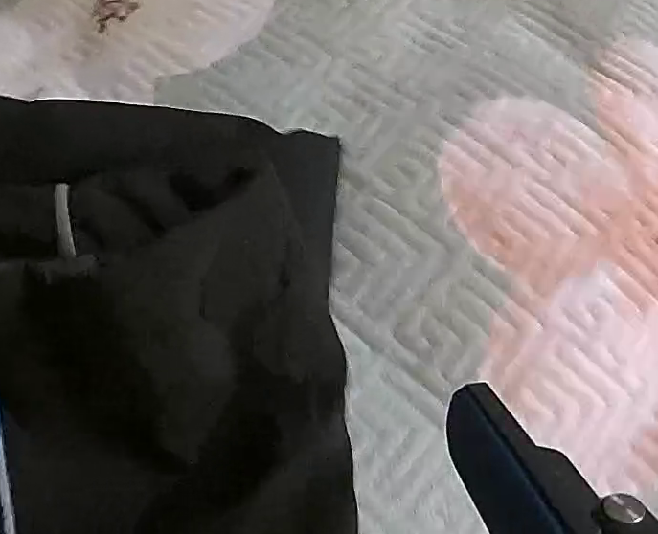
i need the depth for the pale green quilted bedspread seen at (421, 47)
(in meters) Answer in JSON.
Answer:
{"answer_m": 0.264}
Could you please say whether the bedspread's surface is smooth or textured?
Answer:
Textured, with raised quilting.
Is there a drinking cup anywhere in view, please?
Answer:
No, there isn't.
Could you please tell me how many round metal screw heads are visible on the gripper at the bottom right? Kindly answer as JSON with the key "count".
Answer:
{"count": 1}
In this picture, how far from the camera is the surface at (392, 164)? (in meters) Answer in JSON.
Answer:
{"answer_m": 0.243}
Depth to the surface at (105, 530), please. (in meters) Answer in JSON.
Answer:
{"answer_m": 0.175}
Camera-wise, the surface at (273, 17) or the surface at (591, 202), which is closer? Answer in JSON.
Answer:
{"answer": "surface at (591, 202)"}
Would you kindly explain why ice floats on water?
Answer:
Ice floats because it is less dense than liquid water.
